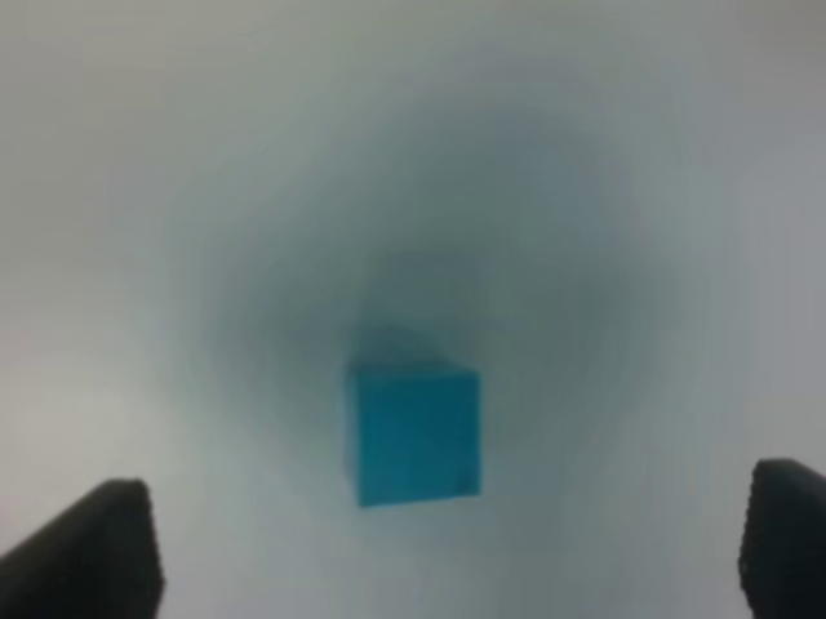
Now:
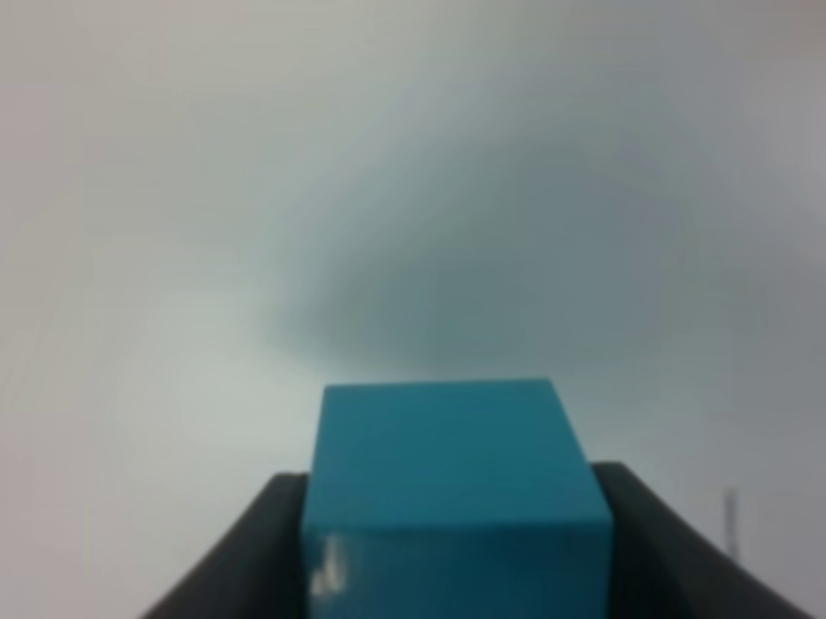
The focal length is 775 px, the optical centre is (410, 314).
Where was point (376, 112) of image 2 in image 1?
[196, 110]
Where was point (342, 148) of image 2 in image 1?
[170, 134]
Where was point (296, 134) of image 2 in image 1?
[134, 122]
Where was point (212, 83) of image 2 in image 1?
[70, 81]
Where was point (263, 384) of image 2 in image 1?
[102, 312]
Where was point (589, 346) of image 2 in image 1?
[354, 285]
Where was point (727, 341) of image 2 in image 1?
[448, 283]
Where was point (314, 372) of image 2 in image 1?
[144, 302]
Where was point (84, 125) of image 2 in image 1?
out of view
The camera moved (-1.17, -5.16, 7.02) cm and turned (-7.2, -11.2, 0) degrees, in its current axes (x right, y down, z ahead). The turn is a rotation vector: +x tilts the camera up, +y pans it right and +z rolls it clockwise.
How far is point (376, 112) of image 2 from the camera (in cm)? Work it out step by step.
Same point in image 1: (196, 110)
Lens distortion: small
Without the rotation = (196, 110) rotated by (7.2, 11.2, 0) degrees = (347, 11)
Parallax in y = 11 - 112 = -101 px
Pixels from centre = 11 - 314 = -303 px
Depth = (focal length · move down - pixels from centre · move ahead) / parallax = (775 · (-5.16) - (-303) · 7.02) / (-101) = (-3999 - (-2127.06)) / (-101) = -1871.94 / (-101) = 18.5 cm
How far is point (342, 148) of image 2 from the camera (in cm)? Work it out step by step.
Same point in image 1: (170, 134)
Lens distortion: small
Without the rotation = (170, 134) rotated by (7.2, 11.2, 0) degrees = (323, 37)
Parallax in y = 37 - 148 = -111 px
Pixels from centre = 37 - 314 = -277 px
Depth = (focal length · move down - pixels from centre · move ahead) / parallax = (775 · (-5.16) - (-277) · 7.02) / (-111) = (-3999 - (-1944.54)) / (-111) = -2054.46 / (-111) = 18.5 cm
